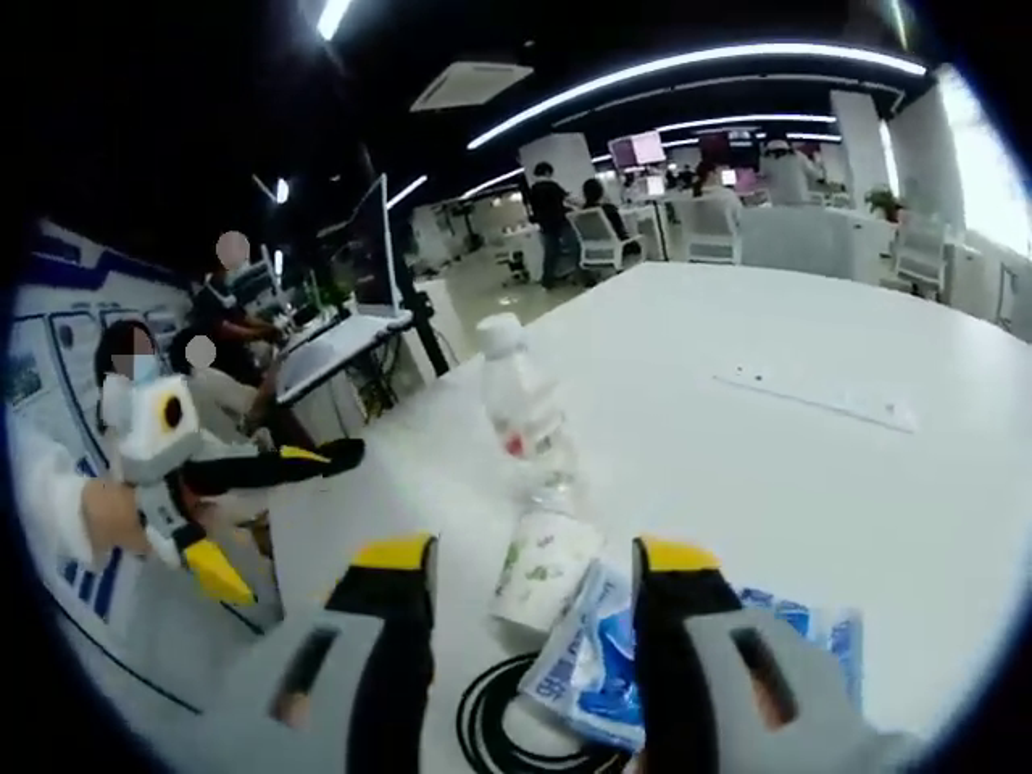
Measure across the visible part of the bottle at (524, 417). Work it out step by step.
Physical size ≈ 5.7 cm
Edges: (493, 426), (562, 408)
Apparent size = √((562 − 493)² + (426 − 408)²) = 71 px
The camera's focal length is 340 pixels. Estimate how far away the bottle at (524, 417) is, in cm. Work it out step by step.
Distance from the camera = focal length × physical size ÷ apparent size = 340 × 5.7 ÷ 71 = 27.3 cm
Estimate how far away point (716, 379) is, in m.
0.397
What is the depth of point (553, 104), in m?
3.171
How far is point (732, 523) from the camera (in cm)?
22.9
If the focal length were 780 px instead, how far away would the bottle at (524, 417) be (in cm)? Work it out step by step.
Distance from the camera = focal length × physical size ÷ apparent size = 780 × 5.7 ÷ 71 = 62.6 cm
